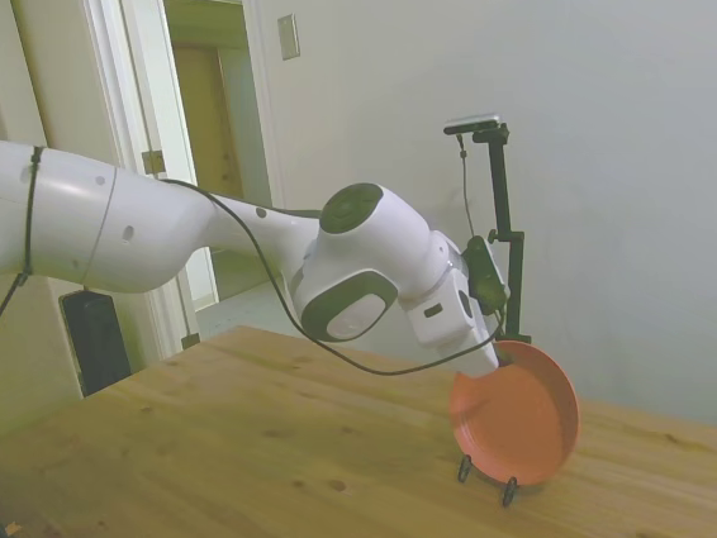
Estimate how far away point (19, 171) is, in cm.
37.0
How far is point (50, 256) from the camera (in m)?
0.39
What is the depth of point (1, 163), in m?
0.37
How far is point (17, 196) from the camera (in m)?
0.37
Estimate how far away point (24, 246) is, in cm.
37.7
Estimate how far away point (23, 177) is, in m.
0.37
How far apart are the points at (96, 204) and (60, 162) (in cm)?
4.3
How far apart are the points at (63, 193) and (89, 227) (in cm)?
3.1
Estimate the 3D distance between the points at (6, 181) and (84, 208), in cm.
5.4
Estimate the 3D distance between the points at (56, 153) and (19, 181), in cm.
4.1
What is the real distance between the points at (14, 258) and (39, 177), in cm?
6.5
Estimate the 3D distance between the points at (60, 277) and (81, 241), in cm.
4.8
